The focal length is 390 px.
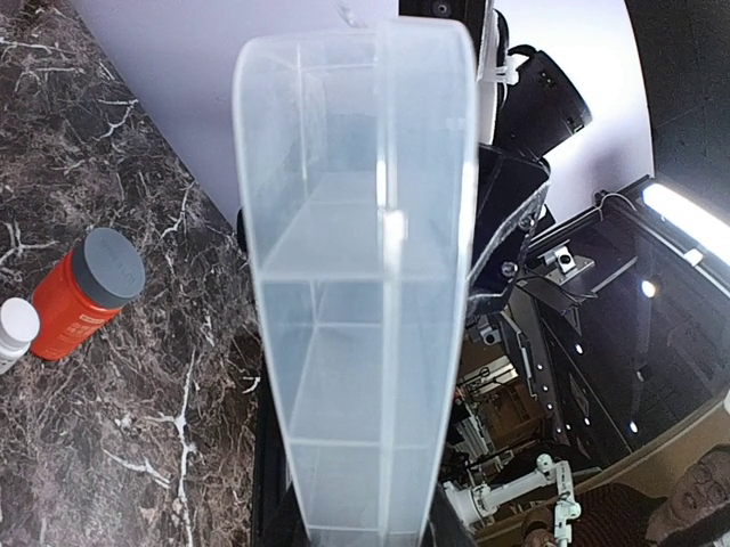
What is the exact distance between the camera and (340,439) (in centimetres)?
5.7

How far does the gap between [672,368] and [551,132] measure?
4.596 meters

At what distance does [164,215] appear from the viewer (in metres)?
0.480

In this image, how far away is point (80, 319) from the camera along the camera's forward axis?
0.674ft

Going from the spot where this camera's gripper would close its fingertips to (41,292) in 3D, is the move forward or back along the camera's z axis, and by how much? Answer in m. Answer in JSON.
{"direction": "forward", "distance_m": 0.111}

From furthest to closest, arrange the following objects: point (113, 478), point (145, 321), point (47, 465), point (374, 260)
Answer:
1. point (145, 321)
2. point (113, 478)
3. point (47, 465)
4. point (374, 260)

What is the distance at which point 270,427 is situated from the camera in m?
0.469

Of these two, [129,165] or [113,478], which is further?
[129,165]

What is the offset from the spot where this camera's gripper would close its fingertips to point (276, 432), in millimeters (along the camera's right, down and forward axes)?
(-105, 151, 384)

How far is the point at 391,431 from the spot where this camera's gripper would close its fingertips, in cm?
4.8

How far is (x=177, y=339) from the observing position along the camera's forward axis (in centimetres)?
39.6

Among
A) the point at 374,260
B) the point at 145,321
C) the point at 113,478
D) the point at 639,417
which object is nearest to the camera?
the point at 374,260

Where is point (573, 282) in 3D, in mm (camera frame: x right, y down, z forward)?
(498, 16, 802)

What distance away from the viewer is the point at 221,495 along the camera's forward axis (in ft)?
1.075

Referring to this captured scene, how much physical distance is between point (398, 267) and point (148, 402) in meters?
0.346

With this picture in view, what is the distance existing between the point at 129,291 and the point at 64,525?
0.169 meters

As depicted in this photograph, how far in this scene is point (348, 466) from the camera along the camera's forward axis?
0.193 feet

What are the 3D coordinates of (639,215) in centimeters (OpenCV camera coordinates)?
(60.1, -12.5, 67.3)

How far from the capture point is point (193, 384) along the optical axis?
1.256 ft

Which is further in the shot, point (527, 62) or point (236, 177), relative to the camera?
point (236, 177)

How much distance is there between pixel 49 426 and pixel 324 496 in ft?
0.855

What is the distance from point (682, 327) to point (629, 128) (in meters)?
3.665

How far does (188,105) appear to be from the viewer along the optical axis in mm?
620

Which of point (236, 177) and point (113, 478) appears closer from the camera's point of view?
point (113, 478)

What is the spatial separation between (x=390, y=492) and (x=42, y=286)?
26.0cm

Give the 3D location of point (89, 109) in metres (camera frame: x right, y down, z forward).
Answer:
(-0.347, -0.216, 0.399)

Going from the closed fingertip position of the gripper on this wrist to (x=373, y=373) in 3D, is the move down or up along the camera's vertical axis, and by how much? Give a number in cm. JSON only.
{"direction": "up", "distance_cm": 4.1}
